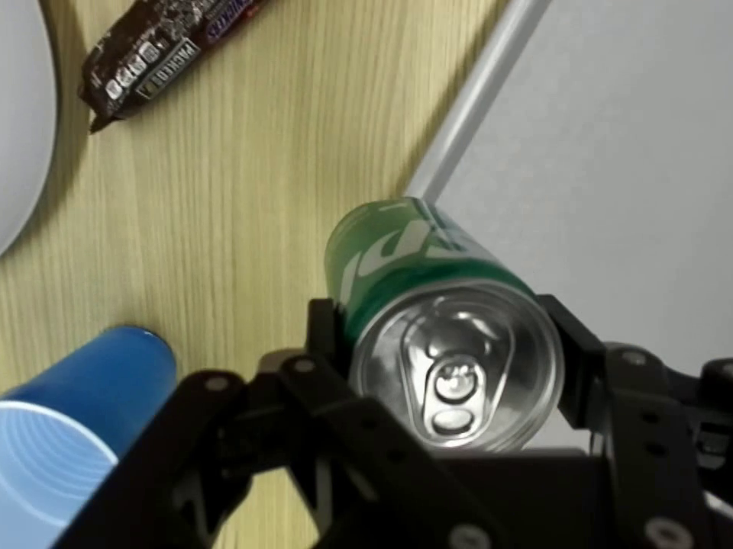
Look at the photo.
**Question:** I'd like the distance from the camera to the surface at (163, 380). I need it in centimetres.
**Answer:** Close to 31.2 centimetres.

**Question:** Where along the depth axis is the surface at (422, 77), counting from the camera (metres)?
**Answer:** Depth: 0.291 metres.

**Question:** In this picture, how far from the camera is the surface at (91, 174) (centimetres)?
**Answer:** Around 30.1 centimetres.

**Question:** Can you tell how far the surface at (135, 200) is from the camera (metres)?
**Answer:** 0.307 metres from the camera.

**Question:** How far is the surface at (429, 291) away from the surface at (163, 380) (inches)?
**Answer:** That's roughly 8.9 inches.

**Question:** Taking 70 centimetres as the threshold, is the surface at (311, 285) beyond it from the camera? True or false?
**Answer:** false

